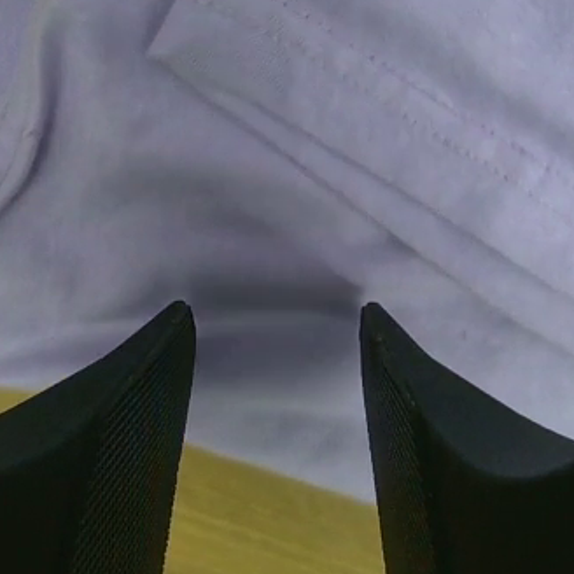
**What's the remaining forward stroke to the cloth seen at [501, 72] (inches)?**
Looks like 1.3 in.

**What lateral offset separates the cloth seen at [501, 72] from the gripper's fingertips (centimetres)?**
Around 4.7 cm right.

